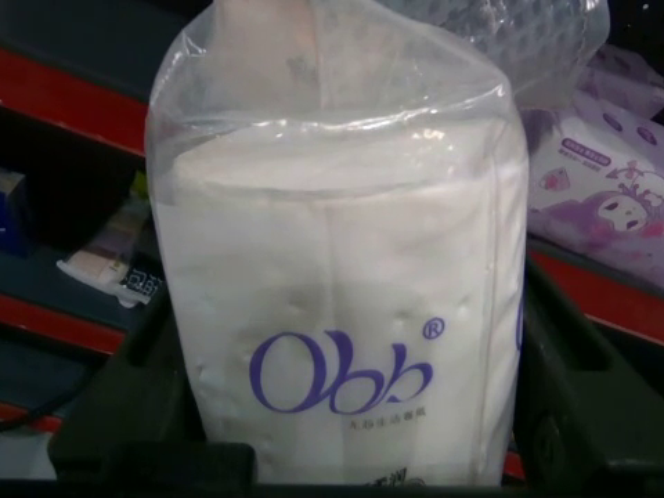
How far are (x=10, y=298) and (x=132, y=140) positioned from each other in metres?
0.457

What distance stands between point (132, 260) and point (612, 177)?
588 millimetres

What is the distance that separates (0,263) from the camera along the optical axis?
0.621m

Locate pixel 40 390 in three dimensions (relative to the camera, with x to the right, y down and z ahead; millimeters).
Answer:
(-598, 291, 888)

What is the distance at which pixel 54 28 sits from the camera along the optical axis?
318 mm

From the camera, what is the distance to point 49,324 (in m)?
0.631

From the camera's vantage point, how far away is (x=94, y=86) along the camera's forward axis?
0.304 m

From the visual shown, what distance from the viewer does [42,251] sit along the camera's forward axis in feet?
2.132

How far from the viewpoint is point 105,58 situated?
12.46 inches

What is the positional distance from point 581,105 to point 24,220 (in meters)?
0.668

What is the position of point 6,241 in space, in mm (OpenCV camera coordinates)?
(-460, -11, 608)

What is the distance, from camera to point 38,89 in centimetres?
29.9

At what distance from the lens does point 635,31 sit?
0.479 metres

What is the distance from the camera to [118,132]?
30.9 centimetres

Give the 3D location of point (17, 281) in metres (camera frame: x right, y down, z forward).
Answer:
(-0.450, 0.046, 0.617)
